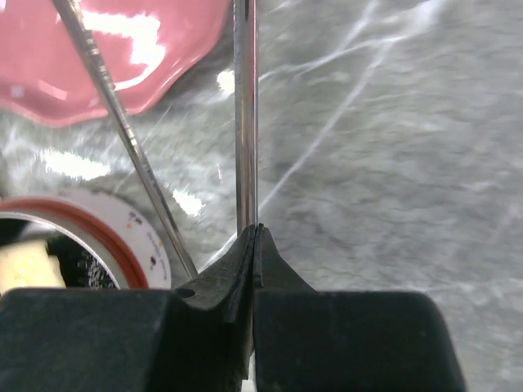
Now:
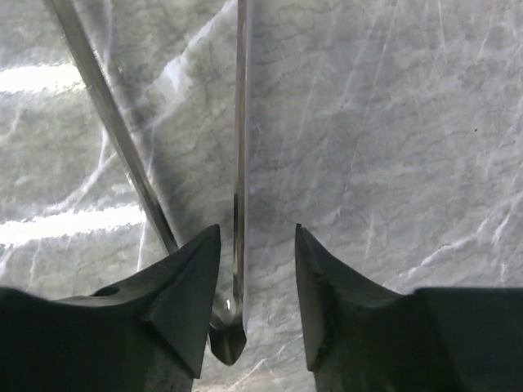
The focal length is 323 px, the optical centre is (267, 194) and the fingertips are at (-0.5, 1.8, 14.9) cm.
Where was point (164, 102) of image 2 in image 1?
[408, 27]
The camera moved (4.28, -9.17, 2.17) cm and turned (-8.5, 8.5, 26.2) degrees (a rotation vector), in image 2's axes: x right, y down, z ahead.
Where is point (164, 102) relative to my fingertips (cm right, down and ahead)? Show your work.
Match in image 1: (408, 27)
Lens distortion: small
Corrected for the turn = (408, 27) rotated by (8.5, -8.5, -26.2) degrees = (264, -70)
Shift in y = -70 - 102 = -172 px
Pixels from centre = -70 - 194 = -264 px
Depth = (focal length × move down - pixels from centre × move ahead) / shift = (323 × (-9.17) - (-264) × 2.17) / (-172) = (-2961.91 - (-572.88)) / (-172) = -2389.03 / (-172) = 13.9 cm
Right of the camera = (x - centre x) × depth / focal length = (164 - 267) × 13.9 / 323 = -4.4 cm
Down from the camera = (y - centre y) × depth / focal length = (102 - 194) × 13.9 / 323 = -4.0 cm
Offset = (right, down, depth) - fingertips = (-4.4, -4.0, 13.9) - (-0.5, 1.8, 14.9) = (-3.9, -5.8, -1.0) cm
Between the fingers? no
